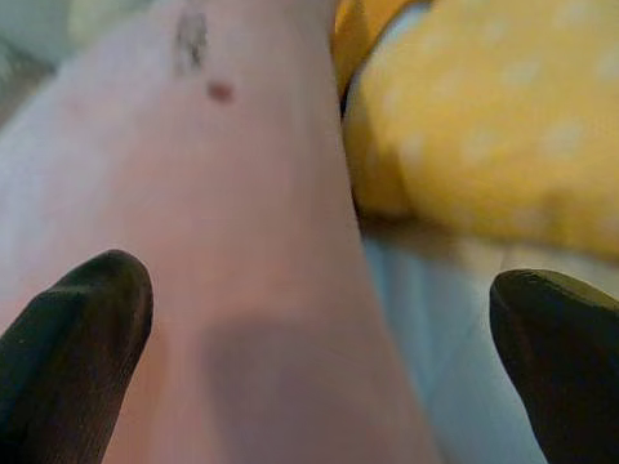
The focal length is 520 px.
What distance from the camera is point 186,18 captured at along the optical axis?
0.236 m

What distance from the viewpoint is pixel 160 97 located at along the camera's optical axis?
192mm

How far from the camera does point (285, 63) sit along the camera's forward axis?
0.768ft

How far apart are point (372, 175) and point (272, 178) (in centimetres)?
5.8

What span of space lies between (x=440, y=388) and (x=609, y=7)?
13.0cm

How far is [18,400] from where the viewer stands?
6.0 cm

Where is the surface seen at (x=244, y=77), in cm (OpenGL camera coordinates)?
(-2.7, 6.3, -21.4)

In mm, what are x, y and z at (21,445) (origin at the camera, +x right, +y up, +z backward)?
(-33, -24, -58)

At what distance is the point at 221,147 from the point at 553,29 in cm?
11.6

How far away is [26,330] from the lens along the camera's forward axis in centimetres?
7.0

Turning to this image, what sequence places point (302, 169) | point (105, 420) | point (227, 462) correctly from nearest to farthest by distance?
point (105, 420) → point (227, 462) → point (302, 169)

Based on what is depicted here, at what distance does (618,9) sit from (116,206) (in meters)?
0.158

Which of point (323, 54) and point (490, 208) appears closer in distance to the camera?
point (490, 208)

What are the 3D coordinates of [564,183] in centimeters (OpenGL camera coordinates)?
(7.2, 1.4, -15.3)

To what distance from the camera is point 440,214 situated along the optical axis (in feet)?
0.653

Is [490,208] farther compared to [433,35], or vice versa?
[433,35]

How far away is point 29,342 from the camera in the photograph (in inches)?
2.67

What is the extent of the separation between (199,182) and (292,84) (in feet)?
0.278

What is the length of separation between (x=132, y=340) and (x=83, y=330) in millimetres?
21

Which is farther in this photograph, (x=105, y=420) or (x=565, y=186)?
(x=565, y=186)

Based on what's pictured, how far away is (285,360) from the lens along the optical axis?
0.403 feet

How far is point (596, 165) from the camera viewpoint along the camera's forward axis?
146mm

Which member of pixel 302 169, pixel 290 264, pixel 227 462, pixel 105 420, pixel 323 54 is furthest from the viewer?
pixel 323 54
